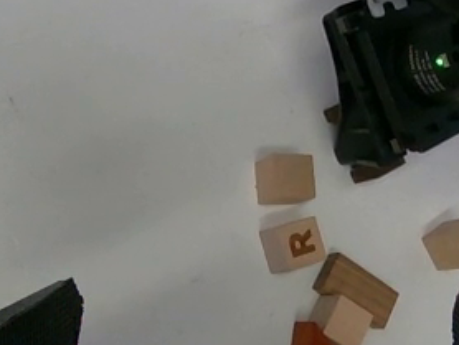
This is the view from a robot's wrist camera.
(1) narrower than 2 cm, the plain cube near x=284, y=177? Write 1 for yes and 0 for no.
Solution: 0
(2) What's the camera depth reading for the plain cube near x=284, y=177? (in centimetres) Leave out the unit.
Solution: 42.8
